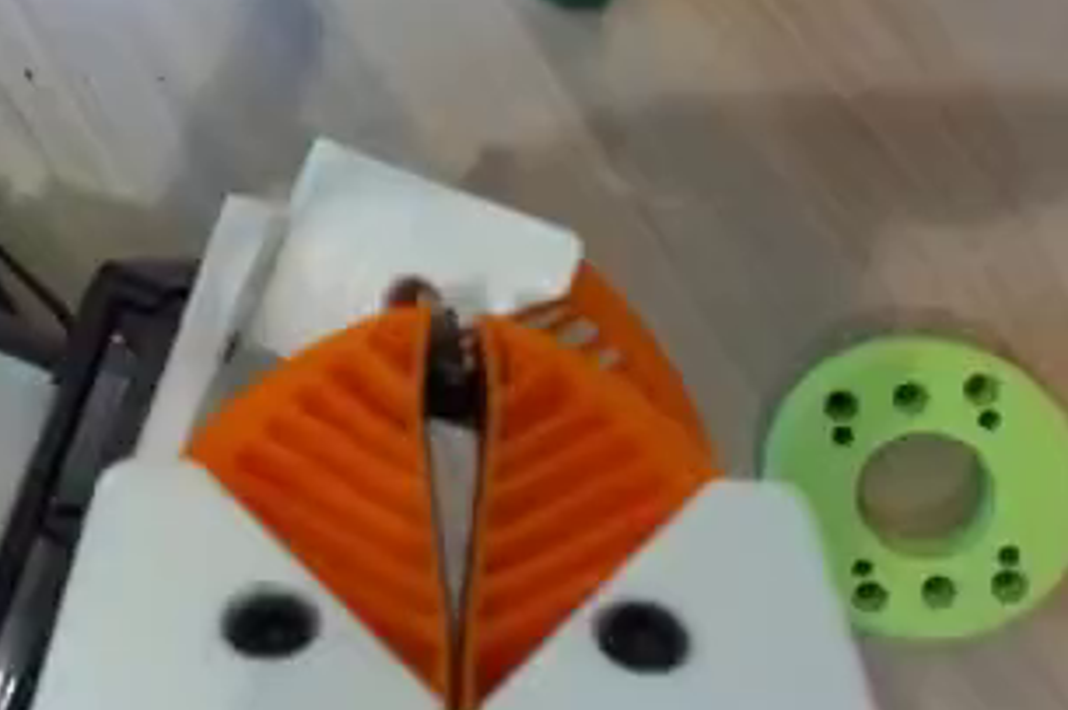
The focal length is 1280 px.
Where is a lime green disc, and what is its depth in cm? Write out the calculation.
Location: (943, 578)
Edges: (857, 348), (1019, 615)
Apparent size = √((1019 − 857)² + (615 − 348)²) = 312 px
Real size ≈ 9.0 cm
Depth = focal length × real size ÷ apparent size = 1280 × 9.0 ÷ 312 = 36.9 cm
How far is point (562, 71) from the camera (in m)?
0.397
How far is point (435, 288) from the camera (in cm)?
22.6
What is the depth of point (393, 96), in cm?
40.9
